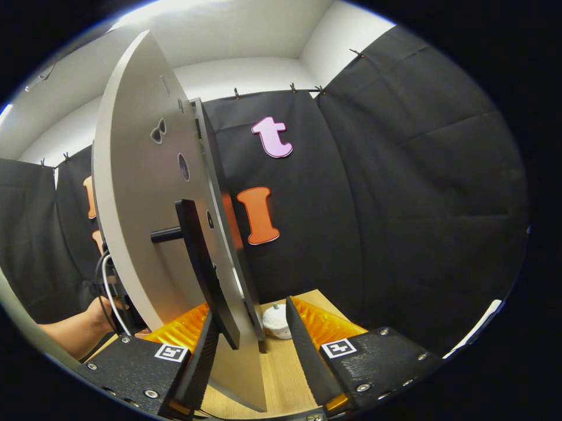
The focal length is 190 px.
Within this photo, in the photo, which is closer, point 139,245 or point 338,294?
point 139,245

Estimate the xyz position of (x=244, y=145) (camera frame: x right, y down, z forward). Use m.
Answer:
(-0.137, -0.296, 0.698)

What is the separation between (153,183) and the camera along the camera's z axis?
0.398 ft

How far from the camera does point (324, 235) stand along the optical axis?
77.3 cm

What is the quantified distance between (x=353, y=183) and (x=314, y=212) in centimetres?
27.7

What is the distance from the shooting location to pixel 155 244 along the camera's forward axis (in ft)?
0.340

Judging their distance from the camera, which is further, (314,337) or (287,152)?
(287,152)

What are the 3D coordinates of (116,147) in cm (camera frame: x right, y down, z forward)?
(-9.7, -4.6, 7.6)

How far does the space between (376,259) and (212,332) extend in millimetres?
909

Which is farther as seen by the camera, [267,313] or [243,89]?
[243,89]

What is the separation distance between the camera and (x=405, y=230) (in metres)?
0.693

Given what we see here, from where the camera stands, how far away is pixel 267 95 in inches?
29.30

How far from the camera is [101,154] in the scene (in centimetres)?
6.7

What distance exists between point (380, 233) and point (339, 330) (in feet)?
2.745

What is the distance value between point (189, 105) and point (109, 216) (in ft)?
1.188

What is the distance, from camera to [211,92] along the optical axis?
2.467 feet

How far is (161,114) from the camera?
0.151 m

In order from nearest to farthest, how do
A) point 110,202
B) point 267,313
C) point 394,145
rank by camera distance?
point 110,202 < point 267,313 < point 394,145

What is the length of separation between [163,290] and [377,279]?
0.978 metres

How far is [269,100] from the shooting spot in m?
0.744

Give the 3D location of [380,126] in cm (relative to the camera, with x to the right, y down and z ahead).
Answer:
(45.6, -41.1, 66.9)

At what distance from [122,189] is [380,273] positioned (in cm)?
100.5

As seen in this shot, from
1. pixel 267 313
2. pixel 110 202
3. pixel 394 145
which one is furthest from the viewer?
pixel 394 145
